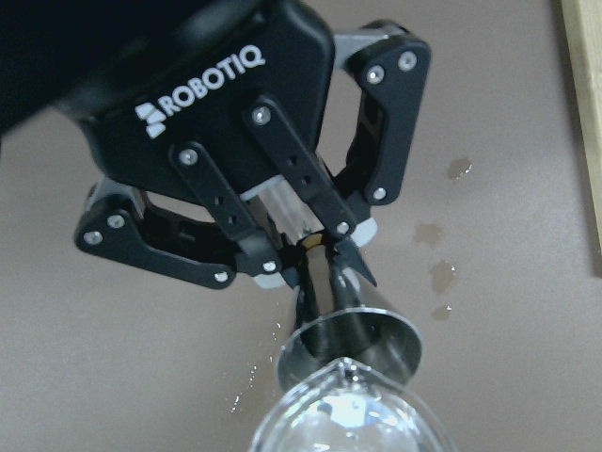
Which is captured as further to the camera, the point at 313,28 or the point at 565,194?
the point at 565,194

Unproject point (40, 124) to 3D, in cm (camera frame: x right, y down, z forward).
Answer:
(-19.5, -7.4, 32.3)

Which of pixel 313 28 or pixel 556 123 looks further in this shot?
pixel 556 123

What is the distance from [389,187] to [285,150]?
44mm

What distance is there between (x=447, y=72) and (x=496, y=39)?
39 mm

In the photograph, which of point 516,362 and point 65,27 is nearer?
point 65,27

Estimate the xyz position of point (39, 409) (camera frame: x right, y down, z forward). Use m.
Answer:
(-0.219, 0.153, 0.360)

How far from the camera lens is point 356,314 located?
0.15m

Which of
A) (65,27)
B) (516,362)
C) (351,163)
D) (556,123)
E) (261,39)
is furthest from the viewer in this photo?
(516,362)

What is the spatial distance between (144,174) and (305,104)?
55mm

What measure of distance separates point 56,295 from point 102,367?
6.9 cm

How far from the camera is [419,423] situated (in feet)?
0.39

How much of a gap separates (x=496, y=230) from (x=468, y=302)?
5.8 centimetres

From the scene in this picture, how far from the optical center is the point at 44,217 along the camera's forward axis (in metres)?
0.33

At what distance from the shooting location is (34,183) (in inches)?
13.01

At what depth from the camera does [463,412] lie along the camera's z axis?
1.129ft

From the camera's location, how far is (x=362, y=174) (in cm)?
16.1

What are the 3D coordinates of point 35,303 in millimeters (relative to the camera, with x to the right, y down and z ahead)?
(-213, 63, 346)

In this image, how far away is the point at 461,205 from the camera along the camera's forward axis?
0.32m

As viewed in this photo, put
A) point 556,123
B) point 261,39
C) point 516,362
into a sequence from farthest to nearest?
point 516,362 → point 556,123 → point 261,39

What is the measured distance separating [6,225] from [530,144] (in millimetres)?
397

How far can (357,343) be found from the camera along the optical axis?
0.497ft

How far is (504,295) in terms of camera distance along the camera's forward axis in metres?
0.33
